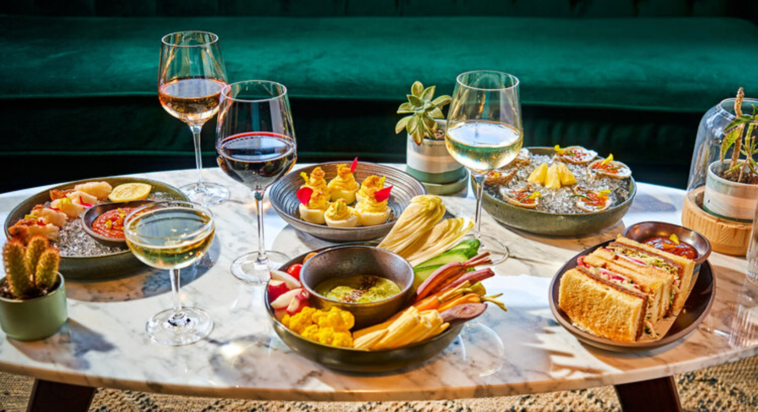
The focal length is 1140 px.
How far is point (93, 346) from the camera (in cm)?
116.8
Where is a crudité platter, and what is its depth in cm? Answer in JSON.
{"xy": [389, 308], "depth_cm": 114.3}
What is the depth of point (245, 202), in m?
1.491
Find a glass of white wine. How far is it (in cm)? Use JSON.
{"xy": [484, 134], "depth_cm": 128.5}
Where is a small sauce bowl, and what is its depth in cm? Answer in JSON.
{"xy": [359, 267], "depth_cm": 121.8}
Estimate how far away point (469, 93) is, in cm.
127.2
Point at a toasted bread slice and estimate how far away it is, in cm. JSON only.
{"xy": [640, 279], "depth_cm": 119.7}
